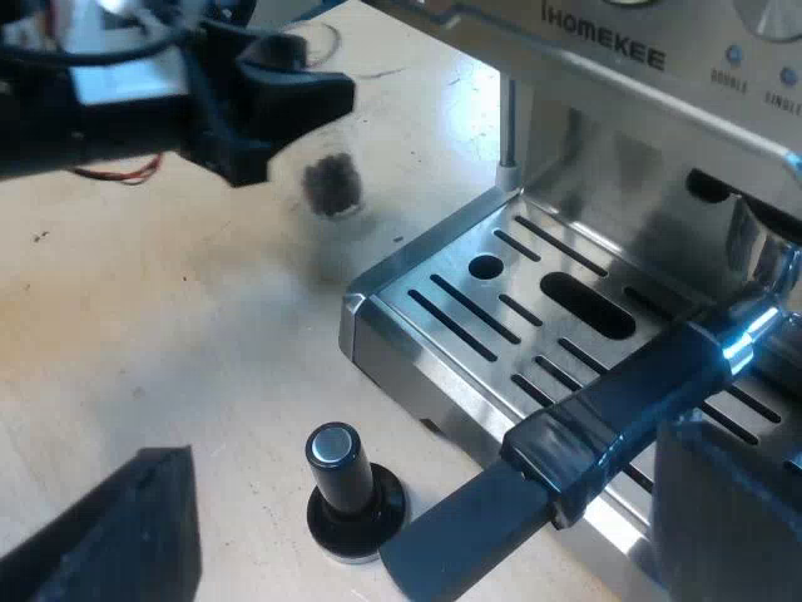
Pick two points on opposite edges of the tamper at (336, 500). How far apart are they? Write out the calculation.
True span ≈ 4.6 cm
Edges: (308, 526), (378, 464)
Span in the image = √((378 - 308)² + (526 - 464)²) = 94 px
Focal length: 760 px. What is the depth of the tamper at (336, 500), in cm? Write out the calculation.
Depth = focal length × true span / span in the image = 760 × 4.6 / 94 = 37.2 cm
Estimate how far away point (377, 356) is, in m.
0.409
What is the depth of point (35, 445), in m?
0.444
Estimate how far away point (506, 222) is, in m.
0.434
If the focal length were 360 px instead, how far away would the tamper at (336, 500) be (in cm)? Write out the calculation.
Depth = focal length × true span / span in the image = 360 × 4.6 / 94 = 17.6 cm
